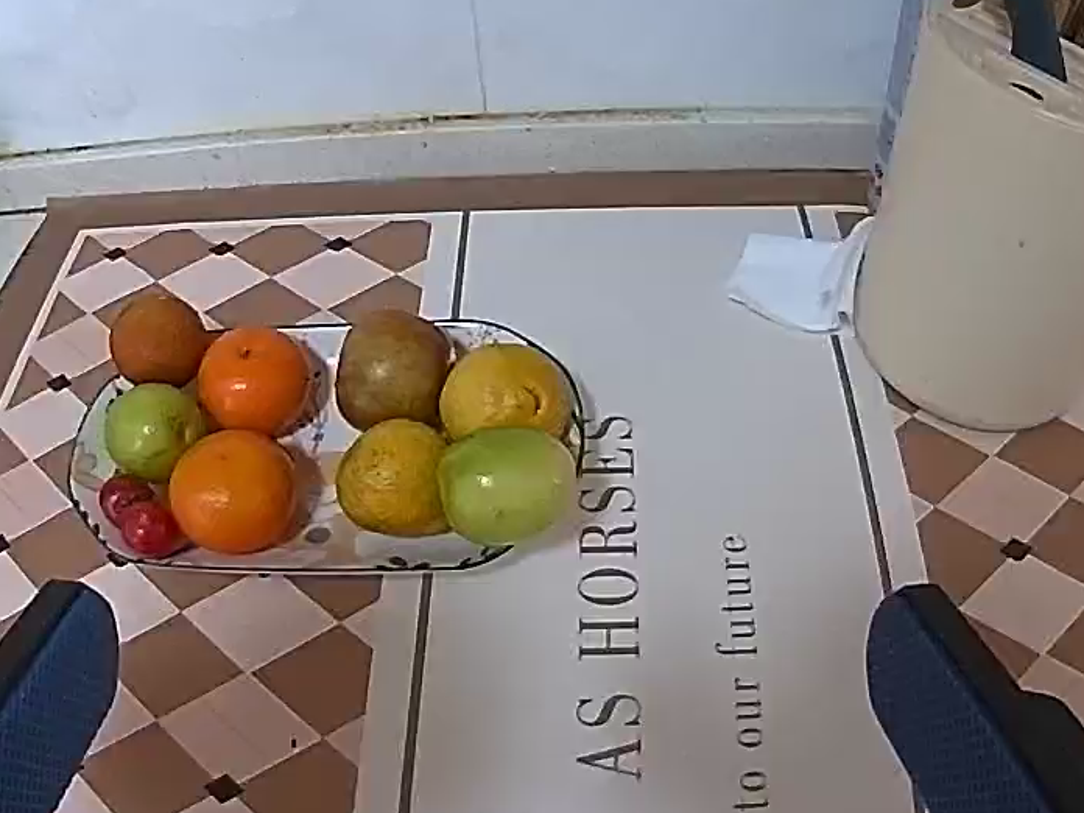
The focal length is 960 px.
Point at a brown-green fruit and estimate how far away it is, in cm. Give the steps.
Position in the image: (391, 366)
Edge pixels: (335, 358), (442, 385)
Size in the image = √((442 - 335)² + (385 - 358)²) = 110 px
Actual size ≈ 5.7 cm
Depth = focal length × actual size / size in the image = 960 × 5.7 / 110 = 49.7 cm
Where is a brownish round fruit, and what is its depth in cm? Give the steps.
Position in the image: (156, 340)
Edge pixels: (133, 382), (180, 299)
Size in the image = √((180 - 133)² + (382 - 299)²) = 95 px
Actual size ≈ 5.2 cm
Depth = focal length × actual size / size in the image = 960 × 5.2 / 95 = 52.5 cm
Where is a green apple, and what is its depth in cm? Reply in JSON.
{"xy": [153, 427], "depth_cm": 46.6}
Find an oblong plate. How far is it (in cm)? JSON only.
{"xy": [408, 553], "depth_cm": 45.4}
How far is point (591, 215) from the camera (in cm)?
63.3
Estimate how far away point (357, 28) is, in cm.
60.0
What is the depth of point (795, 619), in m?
0.425
